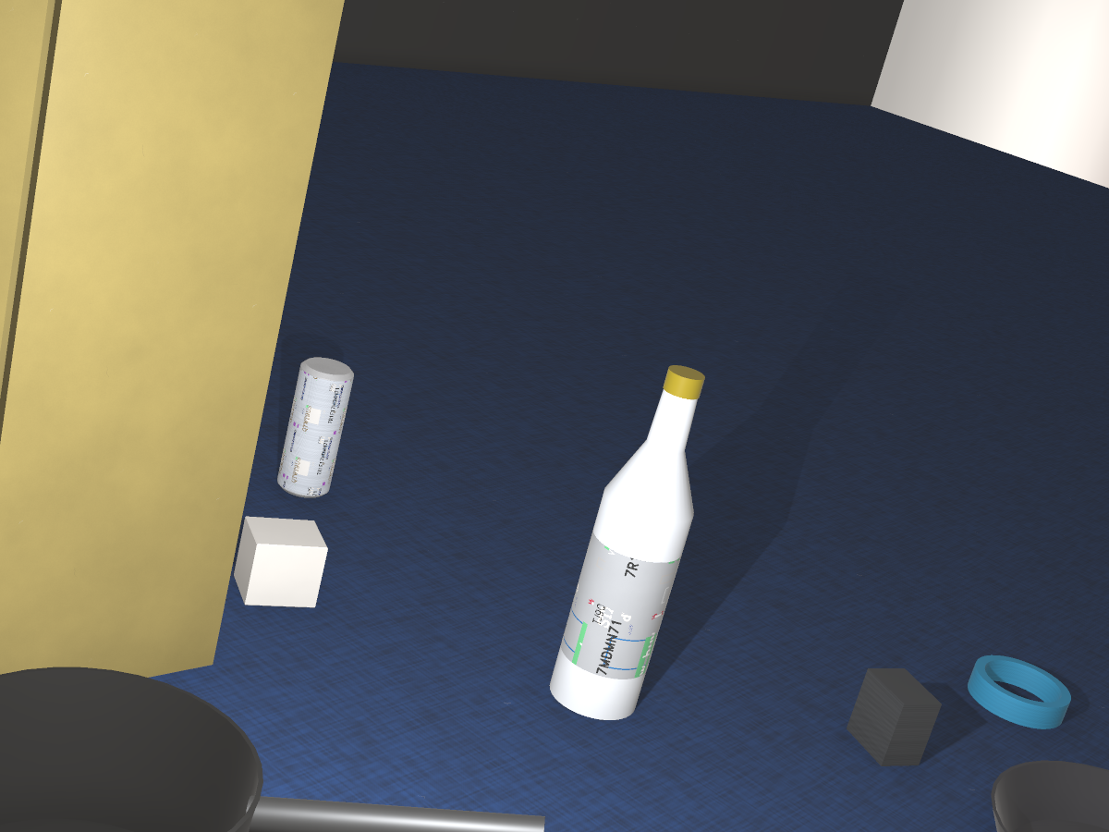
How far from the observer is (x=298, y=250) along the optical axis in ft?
7.89

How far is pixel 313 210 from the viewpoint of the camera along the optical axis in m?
2.65

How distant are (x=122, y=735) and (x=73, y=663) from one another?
0.17m

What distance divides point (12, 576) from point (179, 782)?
200 millimetres

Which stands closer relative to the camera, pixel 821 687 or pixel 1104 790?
pixel 1104 790

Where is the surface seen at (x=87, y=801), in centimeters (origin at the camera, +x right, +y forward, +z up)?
(-30.4, 104.3, -25.1)

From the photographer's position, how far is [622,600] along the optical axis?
1.30m

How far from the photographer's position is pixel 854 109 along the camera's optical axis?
5903 mm

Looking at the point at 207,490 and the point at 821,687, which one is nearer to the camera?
the point at 207,490

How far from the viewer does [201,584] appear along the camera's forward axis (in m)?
1.23

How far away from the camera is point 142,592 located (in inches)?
46.92

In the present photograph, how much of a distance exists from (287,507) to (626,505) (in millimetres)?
430

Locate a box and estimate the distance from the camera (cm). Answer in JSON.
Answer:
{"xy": [280, 562], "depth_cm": 136.6}

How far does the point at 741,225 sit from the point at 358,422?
1.75 meters

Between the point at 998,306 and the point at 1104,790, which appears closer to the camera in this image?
the point at 1104,790

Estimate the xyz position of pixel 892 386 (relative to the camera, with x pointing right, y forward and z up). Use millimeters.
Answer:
(531, 2518, 46)

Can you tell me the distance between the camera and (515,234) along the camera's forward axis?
2.84 m

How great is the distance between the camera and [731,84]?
17.715 ft
